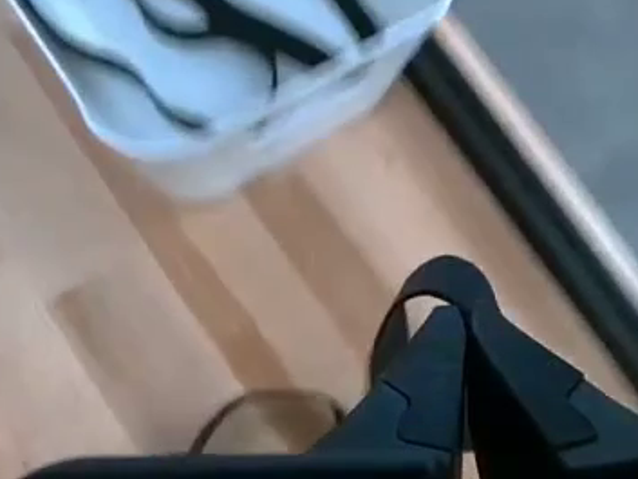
What distance is pixel (340, 210) from the camera at? Use metres.
Answer:
0.269 meters.
Pixel (192, 123) to pixel (340, 210), how far? Use metres.
Answer:
0.075 meters.
Estimate how far from the lens pixel (158, 255) is. Use metres.
Answer:
0.258 meters.
